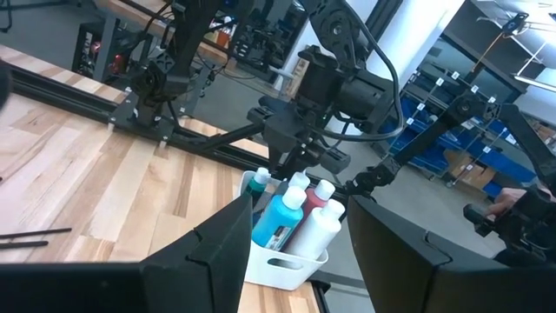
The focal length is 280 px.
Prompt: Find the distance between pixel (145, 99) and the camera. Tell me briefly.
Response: The camera is separated from pixel (145, 99) by 57 centimetres.

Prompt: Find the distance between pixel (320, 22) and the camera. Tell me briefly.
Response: The camera is separated from pixel (320, 22) by 38 centimetres.

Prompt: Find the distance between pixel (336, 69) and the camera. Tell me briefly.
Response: The camera is separated from pixel (336, 69) by 39 centimetres.

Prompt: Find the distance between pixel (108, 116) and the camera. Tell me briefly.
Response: The camera is separated from pixel (108, 116) by 59 centimetres.

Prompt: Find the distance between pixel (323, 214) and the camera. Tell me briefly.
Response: The camera is separated from pixel (323, 214) by 41 centimetres.

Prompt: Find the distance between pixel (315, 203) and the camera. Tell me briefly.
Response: The camera is separated from pixel (315, 203) by 43 centimetres.

